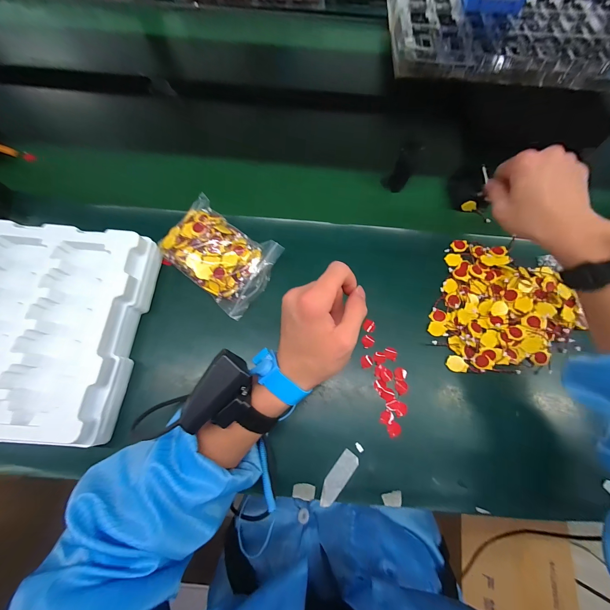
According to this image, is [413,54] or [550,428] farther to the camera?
[413,54]

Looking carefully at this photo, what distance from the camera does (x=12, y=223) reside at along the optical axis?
0.33 metres

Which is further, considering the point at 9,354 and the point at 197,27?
the point at 197,27

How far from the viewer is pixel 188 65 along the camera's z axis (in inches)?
29.77

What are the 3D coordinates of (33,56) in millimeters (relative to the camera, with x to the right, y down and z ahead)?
(-709, -648, 697)

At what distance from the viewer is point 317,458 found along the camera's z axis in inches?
12.00

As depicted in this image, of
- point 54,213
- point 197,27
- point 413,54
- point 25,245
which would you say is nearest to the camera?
point 25,245

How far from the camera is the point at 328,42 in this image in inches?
27.51

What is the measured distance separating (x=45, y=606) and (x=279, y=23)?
109.4 centimetres

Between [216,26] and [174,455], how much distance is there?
0.98 metres

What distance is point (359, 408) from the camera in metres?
0.32

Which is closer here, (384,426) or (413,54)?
(384,426)

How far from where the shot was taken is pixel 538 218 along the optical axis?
0.900 ft

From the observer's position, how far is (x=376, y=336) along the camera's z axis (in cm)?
35.7

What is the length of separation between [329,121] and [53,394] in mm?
796

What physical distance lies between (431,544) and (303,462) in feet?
1.00

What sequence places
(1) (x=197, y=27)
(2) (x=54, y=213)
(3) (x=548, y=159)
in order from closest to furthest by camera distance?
(3) (x=548, y=159) < (2) (x=54, y=213) < (1) (x=197, y=27)

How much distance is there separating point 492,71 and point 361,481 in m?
0.72

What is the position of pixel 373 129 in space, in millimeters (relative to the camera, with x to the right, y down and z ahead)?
(179, -459, 701)

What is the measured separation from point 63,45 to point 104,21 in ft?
0.47

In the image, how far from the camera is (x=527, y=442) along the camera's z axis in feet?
1.09

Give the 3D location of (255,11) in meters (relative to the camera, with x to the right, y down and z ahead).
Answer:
(-0.128, -0.765, 0.697)

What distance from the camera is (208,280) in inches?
13.63
